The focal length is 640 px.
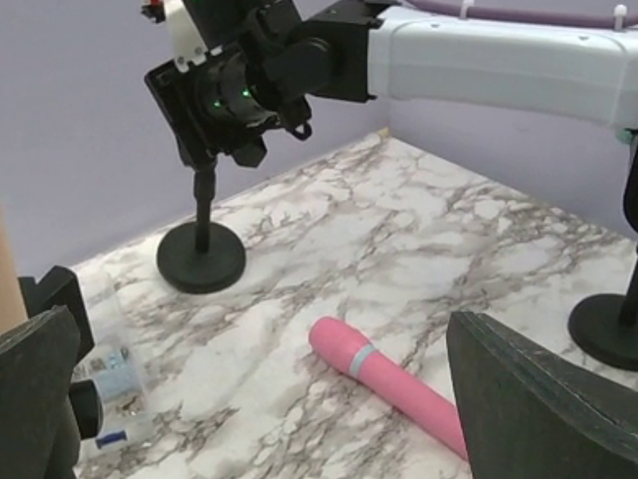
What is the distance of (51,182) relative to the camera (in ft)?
2.49

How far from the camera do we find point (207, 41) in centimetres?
49.3

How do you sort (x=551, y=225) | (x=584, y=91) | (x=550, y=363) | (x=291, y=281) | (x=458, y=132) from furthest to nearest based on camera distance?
(x=458, y=132) > (x=551, y=225) > (x=291, y=281) > (x=584, y=91) > (x=550, y=363)

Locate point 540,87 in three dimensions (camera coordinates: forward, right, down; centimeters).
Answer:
(41.2, 14.0, -9.6)

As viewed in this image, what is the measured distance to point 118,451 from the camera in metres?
0.58

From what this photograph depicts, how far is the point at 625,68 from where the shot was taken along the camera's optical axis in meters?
0.38

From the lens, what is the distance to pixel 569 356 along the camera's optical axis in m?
0.68

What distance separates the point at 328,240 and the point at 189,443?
0.36 meters

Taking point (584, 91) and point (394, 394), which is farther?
point (394, 394)

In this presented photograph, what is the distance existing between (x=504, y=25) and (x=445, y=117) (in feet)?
2.15

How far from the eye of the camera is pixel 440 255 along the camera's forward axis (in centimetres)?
82.9

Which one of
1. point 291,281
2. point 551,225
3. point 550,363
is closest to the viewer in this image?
point 550,363

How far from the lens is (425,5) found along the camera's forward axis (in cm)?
46.4

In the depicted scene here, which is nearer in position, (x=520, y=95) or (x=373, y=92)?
(x=520, y=95)

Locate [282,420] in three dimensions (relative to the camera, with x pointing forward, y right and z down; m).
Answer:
(0.611, -0.035, 0.173)

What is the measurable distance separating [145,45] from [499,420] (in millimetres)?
745

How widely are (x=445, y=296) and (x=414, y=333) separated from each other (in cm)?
7.9

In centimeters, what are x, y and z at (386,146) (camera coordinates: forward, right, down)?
(108.6, 11.2, -15.5)

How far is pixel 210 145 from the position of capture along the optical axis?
0.59 metres

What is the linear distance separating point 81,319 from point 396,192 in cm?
72.8

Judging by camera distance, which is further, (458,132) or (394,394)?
(458,132)

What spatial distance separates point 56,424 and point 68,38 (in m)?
0.66

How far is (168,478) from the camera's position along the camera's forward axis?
55.7cm
